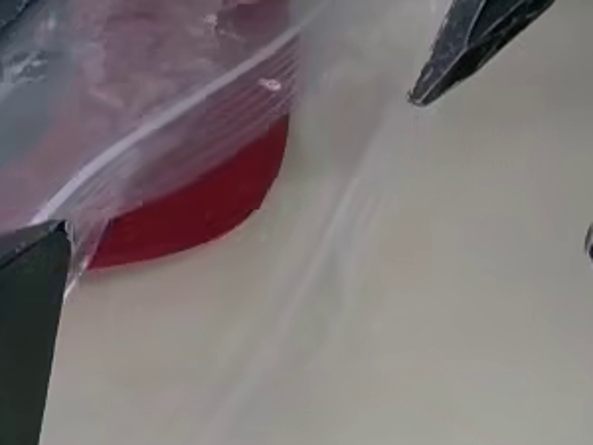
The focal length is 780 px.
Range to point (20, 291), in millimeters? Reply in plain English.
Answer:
The range from the camera to point (20, 291) is 83 millimeters.
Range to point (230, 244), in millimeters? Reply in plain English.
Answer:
The range from the camera to point (230, 244) is 235 millimeters.
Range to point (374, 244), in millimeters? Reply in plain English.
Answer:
The range from the camera to point (374, 244) is 240 millimeters.
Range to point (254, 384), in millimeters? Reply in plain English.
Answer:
The range from the camera to point (254, 384) is 217 millimeters.
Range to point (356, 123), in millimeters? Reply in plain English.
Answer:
The range from the camera to point (356, 123) is 258 millimeters.
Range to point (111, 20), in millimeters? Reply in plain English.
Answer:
The range from the camera to point (111, 20) is 249 millimeters.
